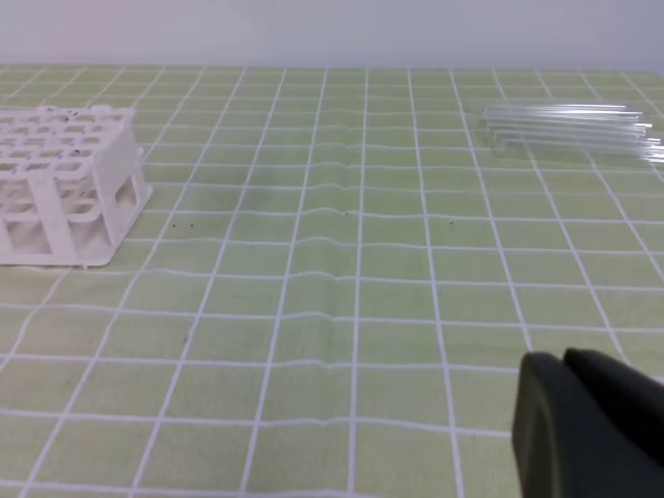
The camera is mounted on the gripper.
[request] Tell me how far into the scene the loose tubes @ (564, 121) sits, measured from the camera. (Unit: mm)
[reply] Maybe 599 mm.
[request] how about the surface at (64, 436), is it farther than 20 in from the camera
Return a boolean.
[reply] False
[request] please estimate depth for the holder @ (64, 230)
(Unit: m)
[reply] Its depth is about 0.390 m.
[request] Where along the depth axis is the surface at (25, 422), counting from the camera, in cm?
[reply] Depth: 29.9 cm.
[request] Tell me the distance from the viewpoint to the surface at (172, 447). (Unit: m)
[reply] Approximately 0.286 m.
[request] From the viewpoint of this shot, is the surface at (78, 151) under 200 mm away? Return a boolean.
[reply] False
